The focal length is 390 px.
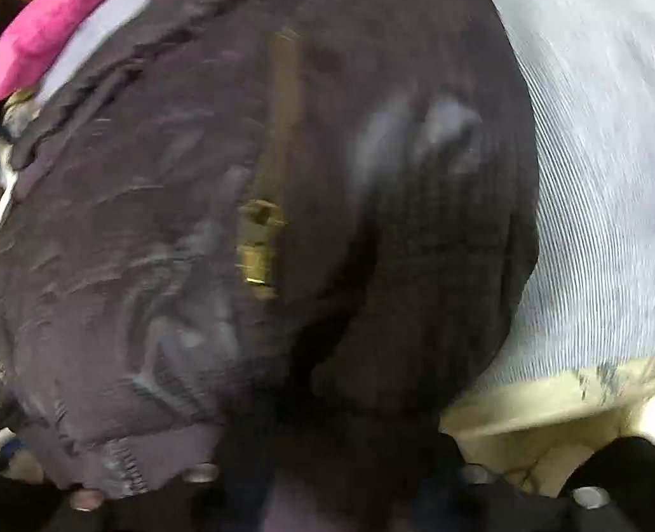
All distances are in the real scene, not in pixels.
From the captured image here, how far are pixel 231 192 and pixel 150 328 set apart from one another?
0.180 feet

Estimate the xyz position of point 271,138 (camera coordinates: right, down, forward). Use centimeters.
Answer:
(-1.9, -4.5, 13.1)

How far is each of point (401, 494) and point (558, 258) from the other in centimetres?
7.6

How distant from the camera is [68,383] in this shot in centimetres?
15.2

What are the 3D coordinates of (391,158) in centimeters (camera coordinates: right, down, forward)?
(1.6, -2.8, 9.8)

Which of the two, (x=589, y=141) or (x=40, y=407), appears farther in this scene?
(x=40, y=407)

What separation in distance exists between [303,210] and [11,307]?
277 mm

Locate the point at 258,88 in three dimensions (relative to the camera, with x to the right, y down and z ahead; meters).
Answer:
(-0.029, -0.075, 0.151)

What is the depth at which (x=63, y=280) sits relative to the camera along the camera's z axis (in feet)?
0.589

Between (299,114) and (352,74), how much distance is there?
23mm

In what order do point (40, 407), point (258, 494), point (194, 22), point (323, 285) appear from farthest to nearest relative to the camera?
point (194, 22) > point (40, 407) > point (323, 285) > point (258, 494)

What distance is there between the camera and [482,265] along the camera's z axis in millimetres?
87

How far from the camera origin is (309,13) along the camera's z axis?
0.156 meters

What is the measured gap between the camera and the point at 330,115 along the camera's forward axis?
0.116 metres

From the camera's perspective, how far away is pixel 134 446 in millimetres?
131

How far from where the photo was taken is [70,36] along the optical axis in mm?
558

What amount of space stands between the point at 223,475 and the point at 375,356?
0.047m

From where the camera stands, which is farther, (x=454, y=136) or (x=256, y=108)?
(x=256, y=108)

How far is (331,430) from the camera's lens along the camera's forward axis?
97 mm

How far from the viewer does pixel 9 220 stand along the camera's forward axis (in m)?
0.319

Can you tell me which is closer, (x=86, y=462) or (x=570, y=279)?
(x=570, y=279)

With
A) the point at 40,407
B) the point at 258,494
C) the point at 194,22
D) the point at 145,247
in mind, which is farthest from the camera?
the point at 194,22

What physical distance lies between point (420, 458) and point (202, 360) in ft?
0.229
